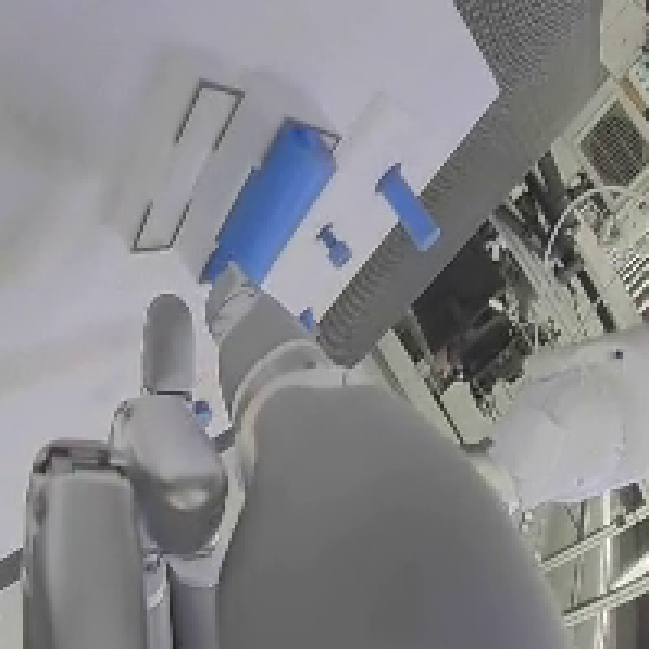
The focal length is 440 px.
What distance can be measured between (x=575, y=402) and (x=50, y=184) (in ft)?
1.252

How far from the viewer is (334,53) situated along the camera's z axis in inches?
6.54

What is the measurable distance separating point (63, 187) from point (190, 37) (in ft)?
0.166

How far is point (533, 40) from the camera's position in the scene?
30.3cm

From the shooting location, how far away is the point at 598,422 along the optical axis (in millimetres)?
337

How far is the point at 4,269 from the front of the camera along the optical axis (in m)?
0.115

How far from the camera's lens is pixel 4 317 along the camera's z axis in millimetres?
127

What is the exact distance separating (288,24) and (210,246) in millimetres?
75

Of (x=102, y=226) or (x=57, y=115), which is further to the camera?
(x=102, y=226)

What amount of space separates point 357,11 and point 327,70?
0.073 feet

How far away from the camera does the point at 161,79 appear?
0.386 ft

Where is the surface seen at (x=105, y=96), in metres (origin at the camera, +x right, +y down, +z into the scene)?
(-0.056, -0.052, 0.107)

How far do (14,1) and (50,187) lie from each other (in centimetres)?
4.8

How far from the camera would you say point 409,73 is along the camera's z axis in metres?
0.215

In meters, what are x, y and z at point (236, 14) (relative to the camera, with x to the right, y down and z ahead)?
(-0.023, -0.075, 0.121)

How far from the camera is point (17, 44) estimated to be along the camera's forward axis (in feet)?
0.259

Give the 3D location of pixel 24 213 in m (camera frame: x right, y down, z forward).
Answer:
(-0.085, -0.030, 0.109)

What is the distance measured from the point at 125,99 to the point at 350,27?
0.090 m

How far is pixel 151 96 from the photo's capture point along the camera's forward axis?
11.9 centimetres
